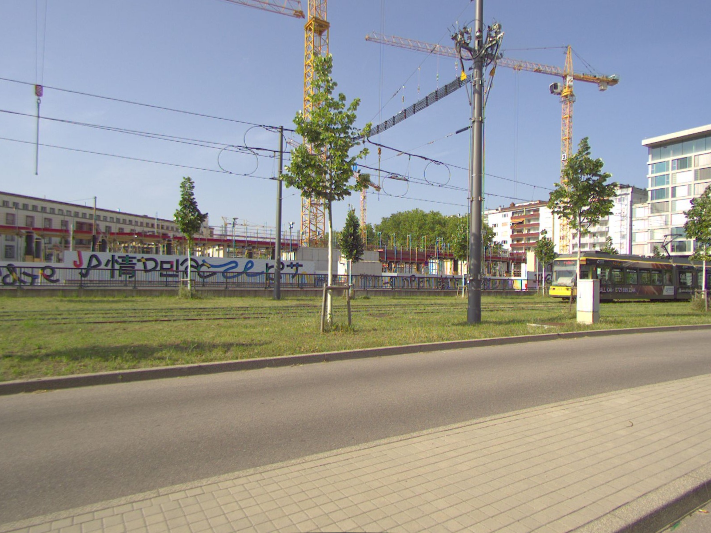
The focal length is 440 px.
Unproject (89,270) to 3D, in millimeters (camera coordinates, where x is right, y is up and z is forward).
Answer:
(-19584, -288, 31764)

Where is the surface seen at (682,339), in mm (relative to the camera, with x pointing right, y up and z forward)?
(7862, -1686, 10695)

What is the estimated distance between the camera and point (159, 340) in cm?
813

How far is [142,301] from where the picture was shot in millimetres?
19335

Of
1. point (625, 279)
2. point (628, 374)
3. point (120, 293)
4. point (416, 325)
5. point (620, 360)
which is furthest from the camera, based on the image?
point (625, 279)

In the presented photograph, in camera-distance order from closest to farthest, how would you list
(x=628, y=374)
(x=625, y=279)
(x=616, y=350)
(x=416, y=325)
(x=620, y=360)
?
(x=628, y=374)
(x=620, y=360)
(x=616, y=350)
(x=416, y=325)
(x=625, y=279)

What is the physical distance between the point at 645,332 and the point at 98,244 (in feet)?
132

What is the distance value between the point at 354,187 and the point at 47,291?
18.7 metres

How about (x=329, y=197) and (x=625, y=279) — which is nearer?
(x=329, y=197)

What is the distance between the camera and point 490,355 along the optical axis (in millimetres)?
7845

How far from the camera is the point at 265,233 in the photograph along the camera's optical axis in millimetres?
45806

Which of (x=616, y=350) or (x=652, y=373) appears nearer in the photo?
(x=652, y=373)

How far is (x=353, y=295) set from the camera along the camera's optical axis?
95.3 feet

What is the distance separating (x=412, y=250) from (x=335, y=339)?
163 ft

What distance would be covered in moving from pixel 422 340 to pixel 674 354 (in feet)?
15.8

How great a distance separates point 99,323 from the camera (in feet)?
36.6

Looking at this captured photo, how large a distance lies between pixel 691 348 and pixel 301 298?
18454 millimetres

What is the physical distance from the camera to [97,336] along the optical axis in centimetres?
861

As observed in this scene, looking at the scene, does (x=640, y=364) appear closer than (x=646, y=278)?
Yes

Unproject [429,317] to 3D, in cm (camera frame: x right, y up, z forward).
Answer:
(257, -172, 1529)

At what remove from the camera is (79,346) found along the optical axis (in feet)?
23.1

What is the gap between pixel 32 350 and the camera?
6.80 m

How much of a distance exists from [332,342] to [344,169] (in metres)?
4.24
